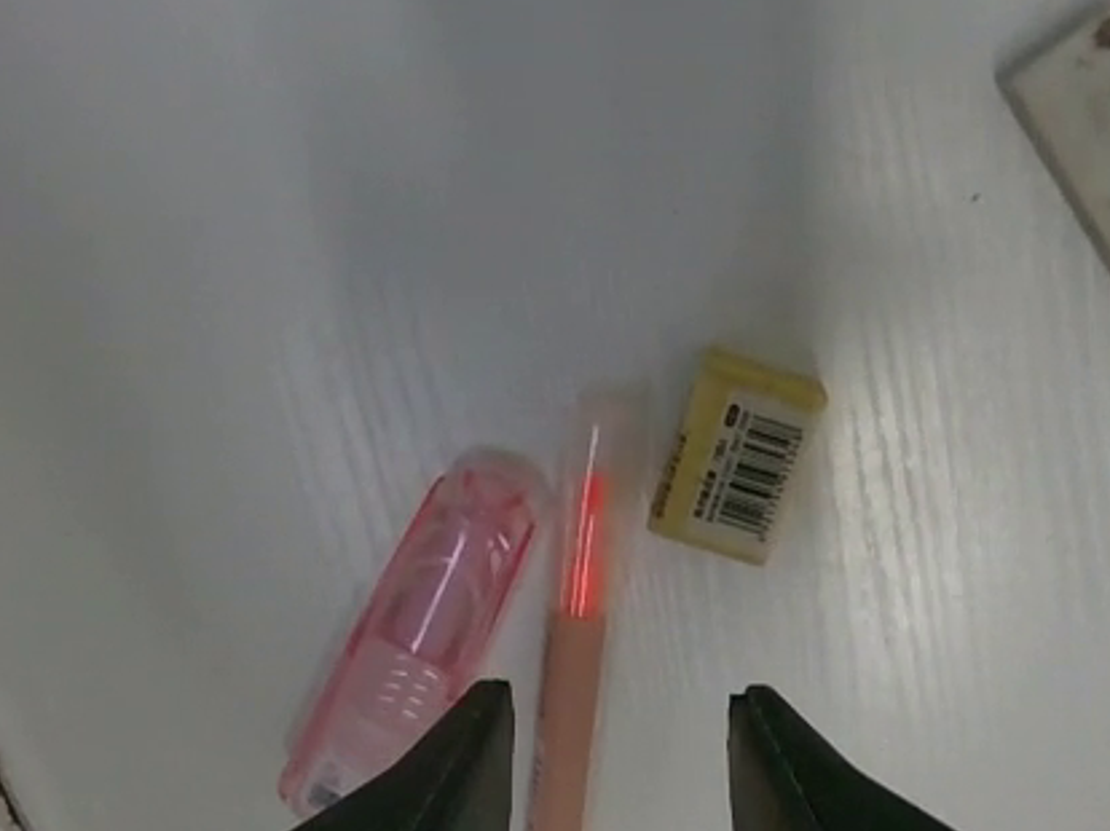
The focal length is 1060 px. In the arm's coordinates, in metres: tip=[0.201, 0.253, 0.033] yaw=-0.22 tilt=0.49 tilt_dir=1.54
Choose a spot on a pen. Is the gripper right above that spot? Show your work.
Pen: pixel (604, 454)
Going straight down, the gripper lands at: (650, 559)
Offset right in the image ≈ -0.008 m
Offset up in the image ≈ 0.021 m
Image right, in the arm's axes = (cos(yaw), sin(yaw)) = (cos(-0.22), sin(-0.22)) = (0.976, -0.218)
Image up, in the arm's axes = (-sin(yaw), cos(yaw)) = (0.218, 0.976)
Move = offset right · image right + offset up · image up = -0.008 · (0.976, -0.218) + 0.021 · (0.218, 0.976) = (-0.003, 0.022) m
Goal = tip + move = (0.201, 0.253) + (-0.003, 0.022) = (0.198, 0.275) m
Length of the move = √((-0.003)² + 0.022²) = 0.022 m
Lined up (within 0.02 m)? 0.022 ≥ 0.02, so no
